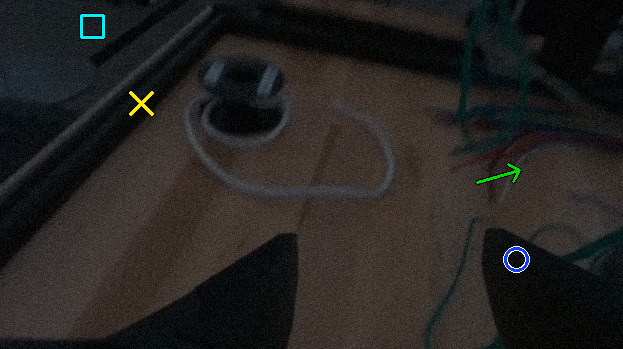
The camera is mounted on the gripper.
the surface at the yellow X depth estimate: 36.1cm
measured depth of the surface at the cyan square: 206.4cm
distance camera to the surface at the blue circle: 8.4cm
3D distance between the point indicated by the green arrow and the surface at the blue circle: 30.6cm
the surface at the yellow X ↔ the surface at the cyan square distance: 198.3cm
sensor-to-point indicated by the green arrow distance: 36.1cm
